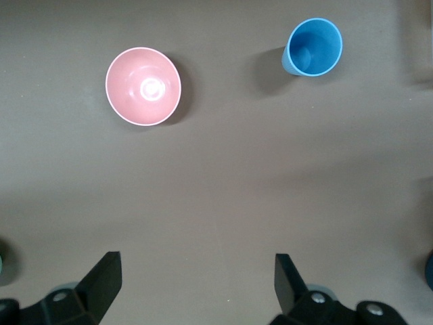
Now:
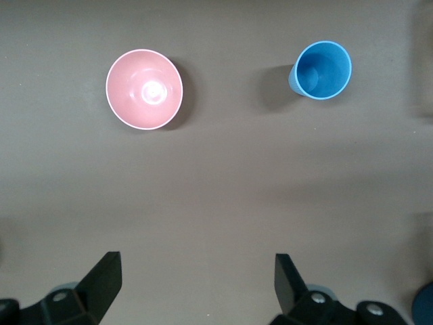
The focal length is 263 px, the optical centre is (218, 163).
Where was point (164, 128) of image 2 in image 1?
[165, 123]
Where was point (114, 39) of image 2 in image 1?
[107, 41]
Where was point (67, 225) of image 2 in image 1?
[83, 228]
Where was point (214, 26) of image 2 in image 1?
[203, 17]
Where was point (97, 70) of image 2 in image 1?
[94, 73]
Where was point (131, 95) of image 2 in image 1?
[131, 93]
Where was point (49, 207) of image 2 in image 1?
[63, 212]
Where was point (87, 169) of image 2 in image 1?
[96, 171]
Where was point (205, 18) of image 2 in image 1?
[194, 10]
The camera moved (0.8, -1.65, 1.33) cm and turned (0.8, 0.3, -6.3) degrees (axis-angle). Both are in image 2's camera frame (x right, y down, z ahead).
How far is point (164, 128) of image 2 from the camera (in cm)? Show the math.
Same point in image 1: (165, 123)
Lens distortion: small
Corrected for the turn = (165, 123) rotated by (-0.8, -0.3, 6.3) degrees = (168, 121)
Shift in y = 121 − 128 = -7 px, too small to triangulate
Estimated depth ≈ 51.9 cm
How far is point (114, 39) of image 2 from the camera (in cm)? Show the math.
Same point in image 1: (107, 41)
Lens distortion: small
Corrected for the turn = (107, 41) rotated by (-0.8, -0.3, 6.3) degrees = (120, 34)
Shift in x = 120 − 114 = 6 px, too small to triangulate
Estimated depth ≈ 48.9 cm
